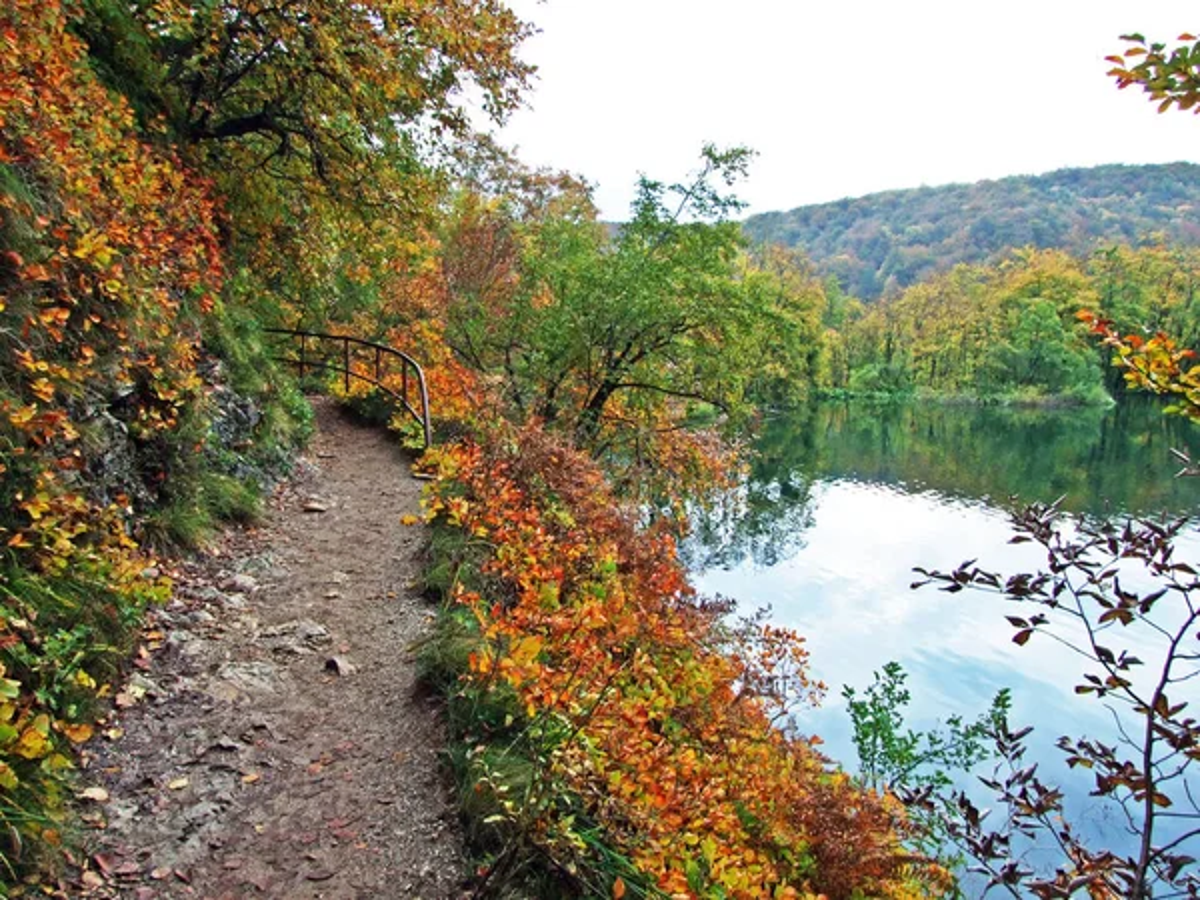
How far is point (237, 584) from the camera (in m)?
4.992
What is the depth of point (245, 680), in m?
3.971
